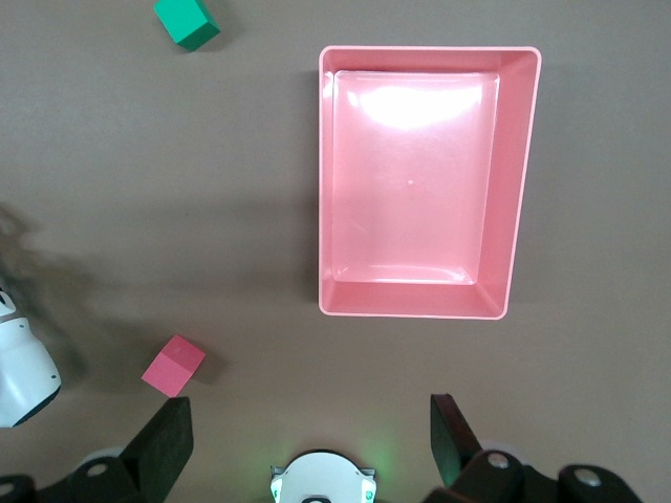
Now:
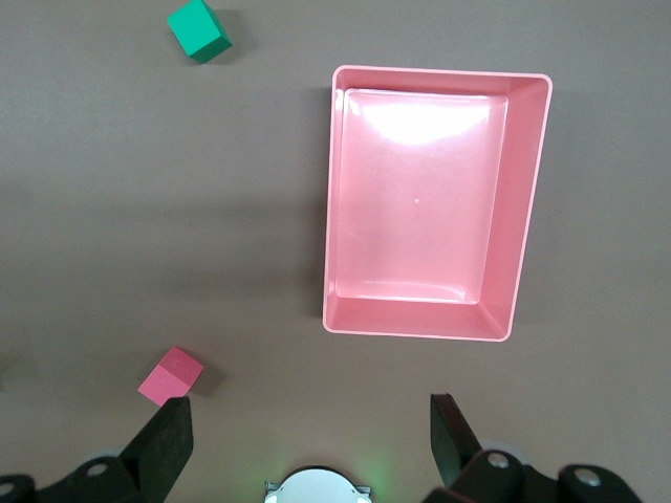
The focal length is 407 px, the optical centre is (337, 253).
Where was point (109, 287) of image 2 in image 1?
[109, 278]
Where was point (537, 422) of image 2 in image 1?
[538, 401]
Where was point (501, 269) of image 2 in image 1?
[496, 248]
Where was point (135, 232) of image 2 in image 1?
[133, 222]
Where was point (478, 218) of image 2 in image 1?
[473, 198]
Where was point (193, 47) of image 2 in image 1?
[181, 35]
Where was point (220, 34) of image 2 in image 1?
[207, 19]
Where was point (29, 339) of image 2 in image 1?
[34, 331]
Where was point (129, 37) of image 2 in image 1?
[117, 27]
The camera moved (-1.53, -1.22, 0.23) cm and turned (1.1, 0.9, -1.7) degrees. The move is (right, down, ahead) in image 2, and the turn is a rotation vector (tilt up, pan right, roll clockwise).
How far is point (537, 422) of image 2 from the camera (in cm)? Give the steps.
In image 1: (538, 401)
Lens distortion: small
With the camera's turn undone = (538, 401) rotated by (-1.1, -0.9, 1.7) degrees = (527, 415)
Disparity in x = 527 - 537 = -10 px
Pixels from centre = 527 - 337 = 190 px
Depth = (focal length · move right - pixels from centre · move ahead) / disparity = (407 · (-1.53) - 190 · 0.23) / (-10) = (-622.71 - 43.7) / (-10) = -666.41 / (-10) = 66.6 cm
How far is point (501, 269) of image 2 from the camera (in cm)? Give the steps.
In image 1: (496, 248)
Lens distortion: small
With the camera's turn undone = (496, 248) rotated by (-1.1, -0.9, 1.7) degrees = (489, 260)
Disparity in x = 489 - 501 = -12 px
Pixels from centre = 489 - 337 = 152 px
Depth = (focal length · move right - pixels from centre · move ahead) / disparity = (407 · (-1.53) - 152 · 0.23) / (-12) = (-622.71 - 34.96) / (-12) = -657.67 / (-12) = 54.8 cm
